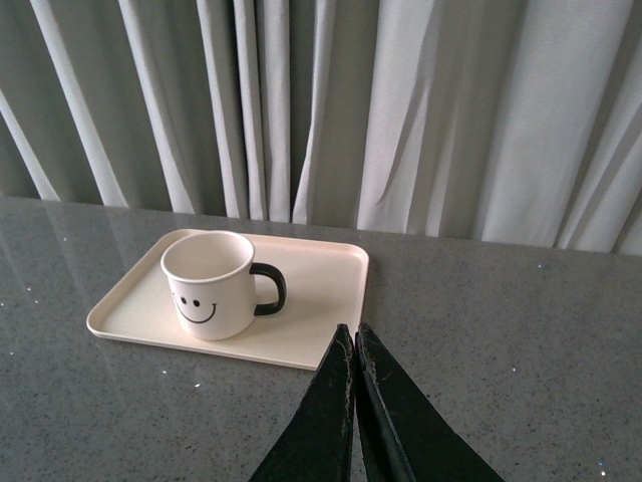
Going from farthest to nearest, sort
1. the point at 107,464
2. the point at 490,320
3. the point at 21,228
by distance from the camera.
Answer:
the point at 21,228, the point at 490,320, the point at 107,464

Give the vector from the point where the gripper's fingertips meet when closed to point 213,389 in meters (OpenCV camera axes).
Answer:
(-0.112, 0.115, 0.282)

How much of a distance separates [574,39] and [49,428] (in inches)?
25.26

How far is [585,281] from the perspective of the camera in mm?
518

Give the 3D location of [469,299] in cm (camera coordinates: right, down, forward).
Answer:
(18.3, 6.6, 49.0)

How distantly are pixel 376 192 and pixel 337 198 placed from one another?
7.8 centimetres

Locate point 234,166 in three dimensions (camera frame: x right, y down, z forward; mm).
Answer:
(-133, -122, 611)

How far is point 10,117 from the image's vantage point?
2.087 ft

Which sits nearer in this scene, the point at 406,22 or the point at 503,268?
the point at 406,22

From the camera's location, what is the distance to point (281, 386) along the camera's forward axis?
38.5 centimetres

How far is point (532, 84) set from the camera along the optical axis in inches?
18.35

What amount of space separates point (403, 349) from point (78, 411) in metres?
0.317

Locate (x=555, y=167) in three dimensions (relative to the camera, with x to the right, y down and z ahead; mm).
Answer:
(296, -100, 502)

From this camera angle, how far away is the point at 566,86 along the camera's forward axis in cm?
45.0

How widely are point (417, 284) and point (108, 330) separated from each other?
0.373 metres

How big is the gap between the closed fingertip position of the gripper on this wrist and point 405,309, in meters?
0.389

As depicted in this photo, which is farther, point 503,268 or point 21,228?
point 21,228

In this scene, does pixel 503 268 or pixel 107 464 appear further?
pixel 503 268

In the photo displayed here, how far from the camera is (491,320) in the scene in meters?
0.457

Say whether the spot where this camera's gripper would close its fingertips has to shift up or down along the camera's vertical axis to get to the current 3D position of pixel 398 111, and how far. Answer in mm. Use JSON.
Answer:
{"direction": "up", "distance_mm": 190}

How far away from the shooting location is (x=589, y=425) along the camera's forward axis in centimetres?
34.7

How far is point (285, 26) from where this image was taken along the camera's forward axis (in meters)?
0.478

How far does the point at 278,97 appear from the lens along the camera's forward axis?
0.531 meters

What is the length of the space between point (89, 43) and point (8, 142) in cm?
27.7

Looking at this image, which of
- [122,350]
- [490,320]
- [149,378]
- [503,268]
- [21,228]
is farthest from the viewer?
[21,228]

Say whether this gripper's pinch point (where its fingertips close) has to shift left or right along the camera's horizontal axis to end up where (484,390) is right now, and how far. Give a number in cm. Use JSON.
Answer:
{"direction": "right", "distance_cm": 14.7}

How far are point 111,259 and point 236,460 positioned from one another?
37.0 centimetres
